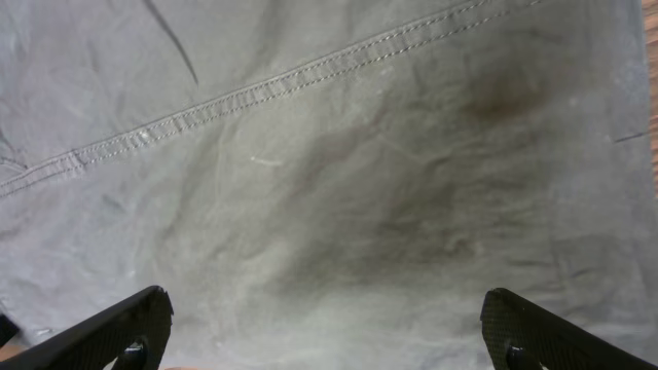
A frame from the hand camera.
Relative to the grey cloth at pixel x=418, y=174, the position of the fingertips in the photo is lower.
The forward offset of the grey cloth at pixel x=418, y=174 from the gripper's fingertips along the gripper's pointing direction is 3.4 in.
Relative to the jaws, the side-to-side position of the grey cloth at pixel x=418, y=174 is 1.8 in to the right.
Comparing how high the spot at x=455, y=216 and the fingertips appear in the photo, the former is higher.
